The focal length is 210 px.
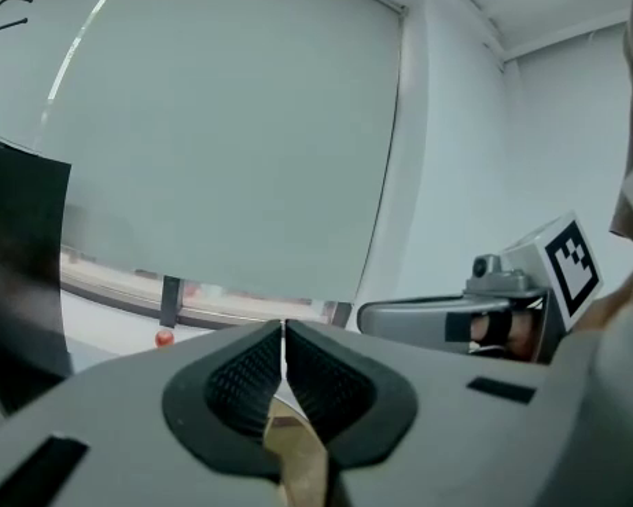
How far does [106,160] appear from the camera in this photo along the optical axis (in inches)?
21.18

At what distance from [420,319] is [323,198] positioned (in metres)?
0.853

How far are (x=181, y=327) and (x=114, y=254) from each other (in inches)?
18.59

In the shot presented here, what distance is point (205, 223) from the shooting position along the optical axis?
0.765m

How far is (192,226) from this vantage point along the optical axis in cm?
74.8

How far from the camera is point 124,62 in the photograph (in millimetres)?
432

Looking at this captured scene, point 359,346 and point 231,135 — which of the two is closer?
point 359,346

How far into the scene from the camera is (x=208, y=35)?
54.3 centimetres

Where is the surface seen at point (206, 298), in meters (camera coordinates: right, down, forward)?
(-0.607, 0.272, 1.065)

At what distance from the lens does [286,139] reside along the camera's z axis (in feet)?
2.645

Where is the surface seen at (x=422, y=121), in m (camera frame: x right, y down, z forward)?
(0.542, -0.621, 0.851)

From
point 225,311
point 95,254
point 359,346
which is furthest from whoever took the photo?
point 225,311

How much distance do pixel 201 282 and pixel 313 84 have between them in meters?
1.059

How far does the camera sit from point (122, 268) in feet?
2.931

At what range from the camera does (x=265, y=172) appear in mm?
808

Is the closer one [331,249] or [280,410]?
[280,410]

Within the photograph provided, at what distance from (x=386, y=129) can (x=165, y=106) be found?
1.092 metres

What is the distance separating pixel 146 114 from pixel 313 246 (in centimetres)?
95.7

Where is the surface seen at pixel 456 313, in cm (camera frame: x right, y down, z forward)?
(9.2, 4.2, 12.7)

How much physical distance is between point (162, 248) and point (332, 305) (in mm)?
1012

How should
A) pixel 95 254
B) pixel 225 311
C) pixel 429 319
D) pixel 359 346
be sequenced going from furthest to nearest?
pixel 225 311 → pixel 95 254 → pixel 429 319 → pixel 359 346

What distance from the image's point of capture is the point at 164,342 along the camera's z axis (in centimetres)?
69.3

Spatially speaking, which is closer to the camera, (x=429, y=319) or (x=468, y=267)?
(x=429, y=319)
